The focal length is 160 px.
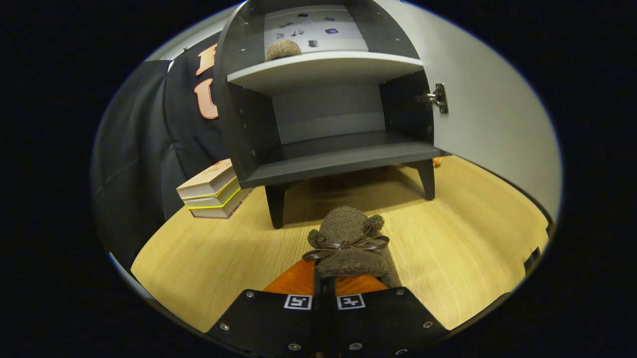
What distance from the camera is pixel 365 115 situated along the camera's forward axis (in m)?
0.425

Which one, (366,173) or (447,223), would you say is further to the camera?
(366,173)

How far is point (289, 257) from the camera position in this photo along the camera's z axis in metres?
0.221

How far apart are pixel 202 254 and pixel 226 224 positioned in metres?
0.109

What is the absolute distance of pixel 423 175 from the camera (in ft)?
0.888

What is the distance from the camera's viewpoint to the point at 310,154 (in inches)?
11.38

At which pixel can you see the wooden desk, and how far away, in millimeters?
(209, 253), 234 millimeters

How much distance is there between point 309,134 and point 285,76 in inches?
9.01

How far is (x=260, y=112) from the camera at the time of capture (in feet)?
0.974

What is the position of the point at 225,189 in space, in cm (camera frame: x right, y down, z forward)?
(-23.7, 1.0, 34.3)

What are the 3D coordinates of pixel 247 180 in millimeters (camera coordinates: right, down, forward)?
(-109, -8, 216)

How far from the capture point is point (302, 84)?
304 mm

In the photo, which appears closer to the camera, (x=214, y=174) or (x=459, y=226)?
(x=459, y=226)

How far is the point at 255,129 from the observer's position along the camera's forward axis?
273 mm

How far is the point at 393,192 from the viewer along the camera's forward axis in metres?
0.333

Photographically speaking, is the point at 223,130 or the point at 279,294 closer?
the point at 279,294

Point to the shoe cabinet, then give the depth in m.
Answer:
[318,164], 0.230 m

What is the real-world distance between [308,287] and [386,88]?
19.30 inches

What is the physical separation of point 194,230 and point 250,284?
0.867 ft
